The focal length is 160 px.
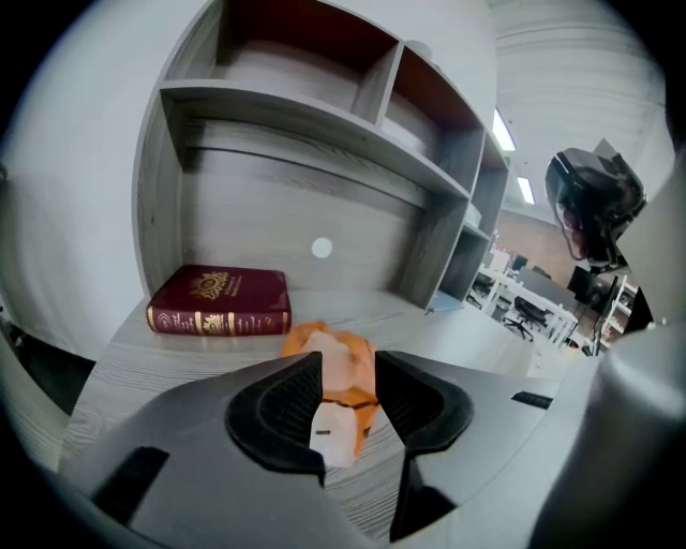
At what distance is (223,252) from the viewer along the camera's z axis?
0.930 feet

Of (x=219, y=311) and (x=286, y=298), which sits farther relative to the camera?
(x=286, y=298)

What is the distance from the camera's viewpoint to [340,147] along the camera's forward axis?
27.1 cm

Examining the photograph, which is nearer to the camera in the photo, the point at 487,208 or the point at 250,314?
the point at 250,314

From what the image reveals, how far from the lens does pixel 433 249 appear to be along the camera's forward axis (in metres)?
0.44

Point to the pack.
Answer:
(334,353)

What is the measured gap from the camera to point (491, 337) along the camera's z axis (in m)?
0.37

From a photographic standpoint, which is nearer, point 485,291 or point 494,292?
point 494,292

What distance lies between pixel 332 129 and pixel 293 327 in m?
0.33

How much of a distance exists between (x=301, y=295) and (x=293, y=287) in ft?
0.11

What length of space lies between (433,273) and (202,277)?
55.0 centimetres

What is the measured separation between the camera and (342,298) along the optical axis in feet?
1.33

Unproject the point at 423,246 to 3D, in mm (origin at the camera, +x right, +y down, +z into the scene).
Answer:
(233, -85, 469)

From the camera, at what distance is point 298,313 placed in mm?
308

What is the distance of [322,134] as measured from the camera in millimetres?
227

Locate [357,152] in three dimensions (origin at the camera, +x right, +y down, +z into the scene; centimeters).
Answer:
(1.9, -24.4, 28.2)

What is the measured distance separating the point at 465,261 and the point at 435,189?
0.35 meters

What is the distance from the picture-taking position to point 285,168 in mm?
269
